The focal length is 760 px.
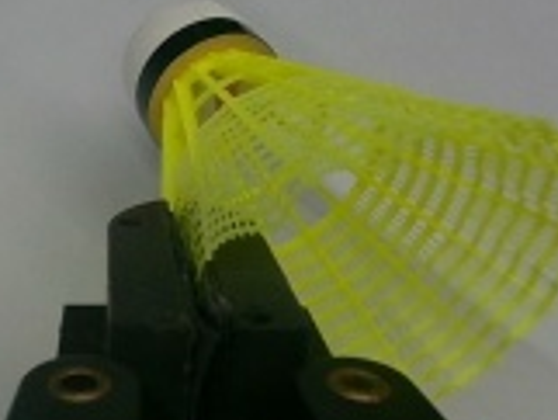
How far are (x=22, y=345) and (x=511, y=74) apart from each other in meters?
0.14

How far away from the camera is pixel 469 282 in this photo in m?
0.13

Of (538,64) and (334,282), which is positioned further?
(538,64)

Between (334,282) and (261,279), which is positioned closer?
(261,279)

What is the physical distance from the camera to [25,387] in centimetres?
6.6

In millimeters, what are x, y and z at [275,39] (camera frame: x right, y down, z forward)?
(-2, -42, 193)

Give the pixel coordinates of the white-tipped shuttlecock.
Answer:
[348, 199]

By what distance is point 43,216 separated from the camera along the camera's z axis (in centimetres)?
14.5

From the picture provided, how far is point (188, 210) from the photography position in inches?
3.81

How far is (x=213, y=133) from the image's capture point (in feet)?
0.32

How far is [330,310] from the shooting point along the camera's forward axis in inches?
5.27

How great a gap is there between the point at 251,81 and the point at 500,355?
0.09 m

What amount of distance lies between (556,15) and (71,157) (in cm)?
14.6

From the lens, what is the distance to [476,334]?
14.0 cm

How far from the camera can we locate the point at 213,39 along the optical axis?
4.30 inches

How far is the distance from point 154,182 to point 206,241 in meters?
0.07

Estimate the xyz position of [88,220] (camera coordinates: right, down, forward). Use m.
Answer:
(-0.038, 0.002, 0.148)

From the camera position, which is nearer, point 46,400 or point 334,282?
point 46,400
